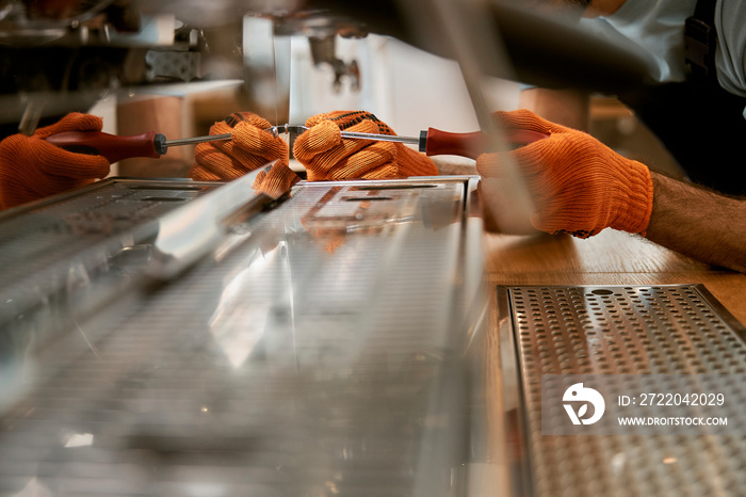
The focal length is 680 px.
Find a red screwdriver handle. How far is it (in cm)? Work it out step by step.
Location: (471, 142)
Edges: (420, 145), (548, 135)
Size in the image = √((548 - 420)² + (145 - 135)²) = 128 px
True size ≈ 10.9 cm
Distance from the camera = focal length · true size / size in the image = 680 · 10.9 / 128 = 57.9 cm
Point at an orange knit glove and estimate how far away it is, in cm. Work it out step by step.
Location: (574, 180)
Edges: (493, 116), (649, 219)
Size in the image = √((649 - 493)² + (219 - 116)²) = 187 px
True size ≈ 14.4 cm
Distance from the camera = focal length · true size / size in the image = 680 · 14.4 / 187 = 52.4 cm
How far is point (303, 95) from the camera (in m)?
0.608
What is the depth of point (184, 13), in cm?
46.9
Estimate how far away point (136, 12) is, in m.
0.431
